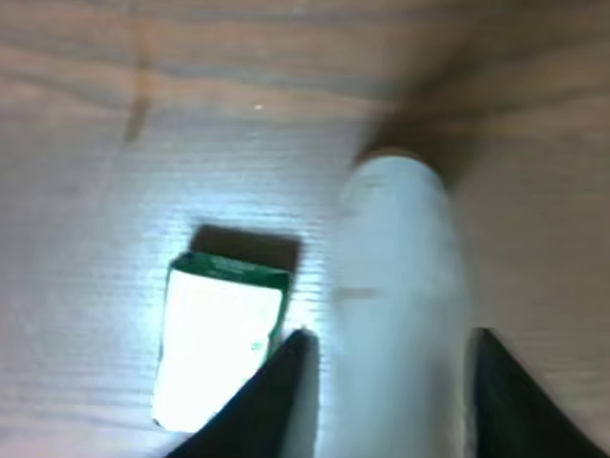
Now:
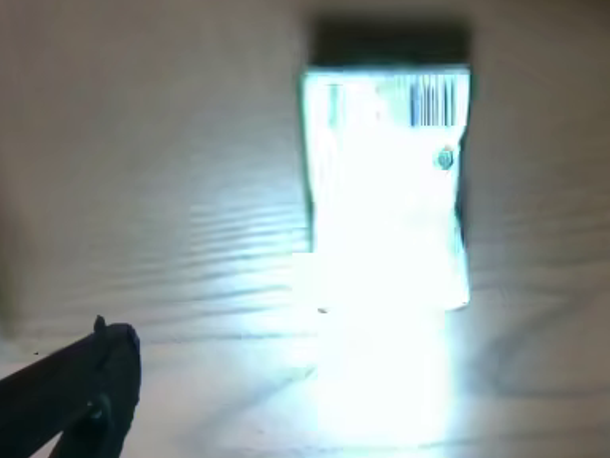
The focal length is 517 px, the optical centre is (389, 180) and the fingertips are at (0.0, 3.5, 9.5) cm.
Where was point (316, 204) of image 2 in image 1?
[163, 351]
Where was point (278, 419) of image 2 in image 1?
out of view
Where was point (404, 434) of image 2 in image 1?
out of view
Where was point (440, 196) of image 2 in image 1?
[249, 366]
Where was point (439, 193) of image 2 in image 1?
[249, 364]
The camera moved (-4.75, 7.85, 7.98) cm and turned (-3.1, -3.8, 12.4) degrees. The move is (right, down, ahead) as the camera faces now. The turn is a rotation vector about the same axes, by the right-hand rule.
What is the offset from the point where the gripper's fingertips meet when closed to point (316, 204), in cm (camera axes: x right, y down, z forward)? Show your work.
In image 1: (163, 351)
Lens distortion: small
Corrected for the turn = (163, 351) rotated by (3.1, 3.8, -12.4) degrees = (243, 356)
Shift in y = 356 - 204 = 152 px
Pixels from centre = 356 - 180 = 176 px
Depth = (focal length · move down - pixels from centre · move ahead) / shift = (517 · 7.85 - 176 · 7.98) / 152 = (4058.45 - 1404.48) / 152 = 2653.97 / 152 = 17.5 cm
Right of the camera = (x - centre x) · depth / focal length = (316 - 389) · 17.5 / 517 = -2.5 cm
Down from the camera = (y - centre y) · depth / focal length = (204 - 180) · 17.5 / 517 = 0.8 cm
Offset = (right, down, depth) - fingertips = (-2.5, 0.8, 17.5) - (0.0, 3.5, 9.5) = (-2.5, -2.7, 8.0) cm
Between the fingers? no
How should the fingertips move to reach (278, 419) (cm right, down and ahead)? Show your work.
In image 1: out of view, so can't triangulate
Depth ≈ 23.4 cm
Right of the camera = (x - centre x) · depth / focal length = (278 - 389) · 23.4 / 517 = -5.0 cm
Down from the camera = (y - centre y) · depth / focal length = (419 - 180) · 23.4 / 517 = 10.8 cm
Offset = (right, down, depth) - fingertips = (-5.0, 10.8, 23.4) - (0.0, 3.5, 9.5) = (-5.0, 7.3, 13.9) cm
Between the fingers? no
